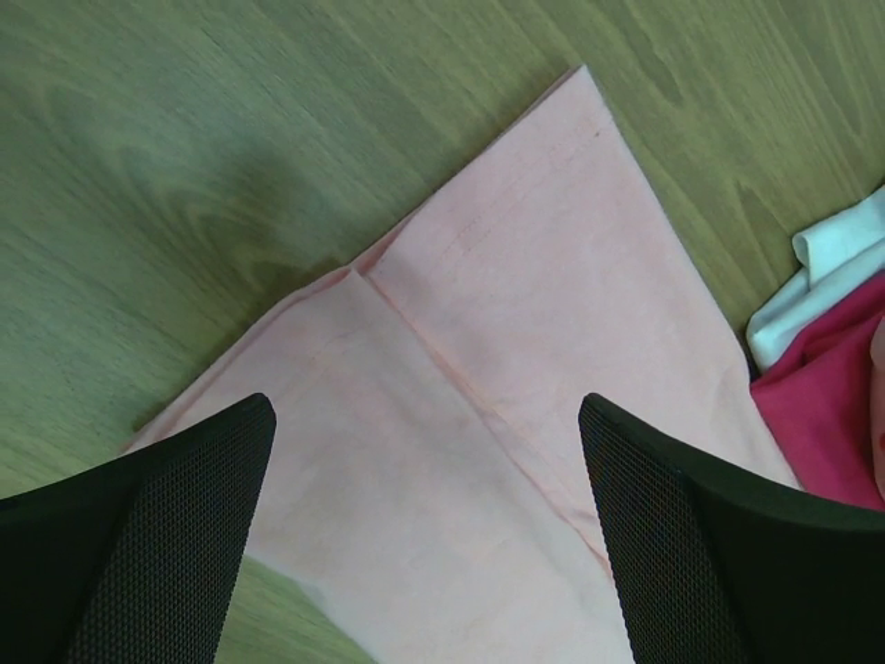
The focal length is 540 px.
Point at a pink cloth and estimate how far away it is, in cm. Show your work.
Pixel: (425, 504)
Edge pixels: (311, 595), (703, 285)
Size in pixels = √((703 - 311)² + (595 - 285)²) = 500 px
True size ≈ 22.0 cm
Depth = focal length · true size / size in pixels = 540 · 22.0 / 500 = 23.8 cm
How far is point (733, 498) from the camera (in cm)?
7.6
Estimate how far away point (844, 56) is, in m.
0.250
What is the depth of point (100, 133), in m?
0.159
